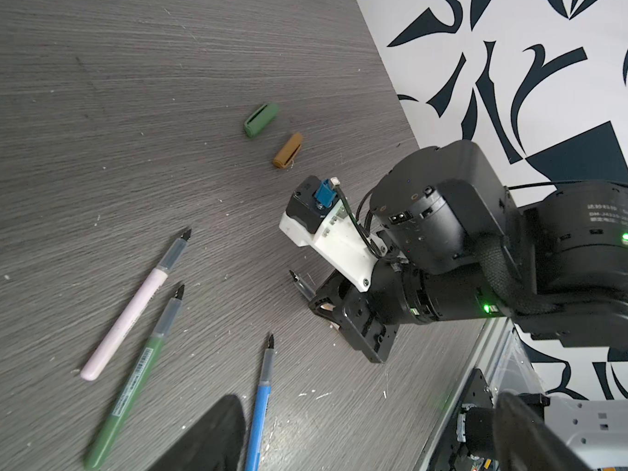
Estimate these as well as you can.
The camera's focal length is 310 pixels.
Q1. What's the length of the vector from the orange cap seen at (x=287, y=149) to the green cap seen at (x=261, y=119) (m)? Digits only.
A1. 0.043

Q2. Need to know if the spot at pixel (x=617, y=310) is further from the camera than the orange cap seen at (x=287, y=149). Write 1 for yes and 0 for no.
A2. 0

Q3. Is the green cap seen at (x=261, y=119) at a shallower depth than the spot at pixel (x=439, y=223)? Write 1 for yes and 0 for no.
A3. 0

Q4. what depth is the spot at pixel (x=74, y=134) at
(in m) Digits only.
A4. 0.277

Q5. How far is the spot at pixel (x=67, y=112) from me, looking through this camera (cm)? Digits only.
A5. 27.9

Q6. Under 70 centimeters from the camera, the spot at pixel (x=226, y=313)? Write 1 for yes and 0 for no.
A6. 1

